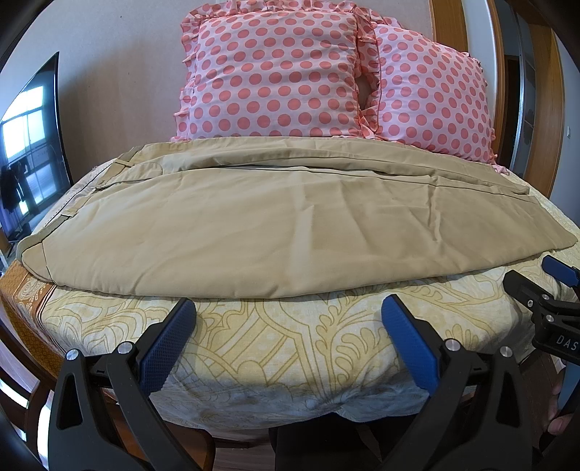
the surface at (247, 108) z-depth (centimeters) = 42.5
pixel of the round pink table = no round pink table in view
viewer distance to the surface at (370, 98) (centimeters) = 49.0
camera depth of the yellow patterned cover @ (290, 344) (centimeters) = 9.8
